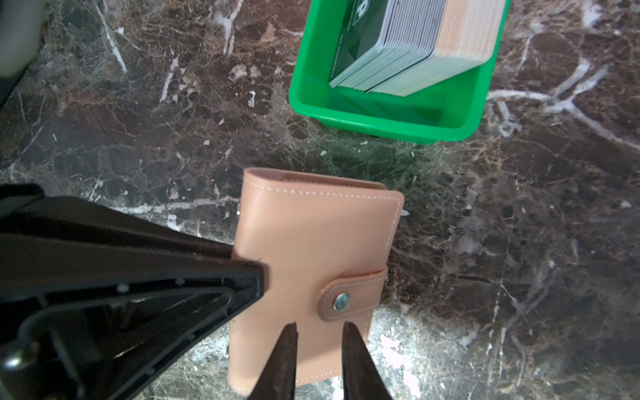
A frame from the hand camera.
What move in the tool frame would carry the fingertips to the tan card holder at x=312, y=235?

0.1 cm left; 3.3 cm up; 2.1 cm forward.

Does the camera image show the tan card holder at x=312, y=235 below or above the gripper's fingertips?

Above.

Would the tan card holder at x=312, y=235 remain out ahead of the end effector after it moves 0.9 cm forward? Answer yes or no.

Yes.

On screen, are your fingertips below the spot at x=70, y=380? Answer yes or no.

No.

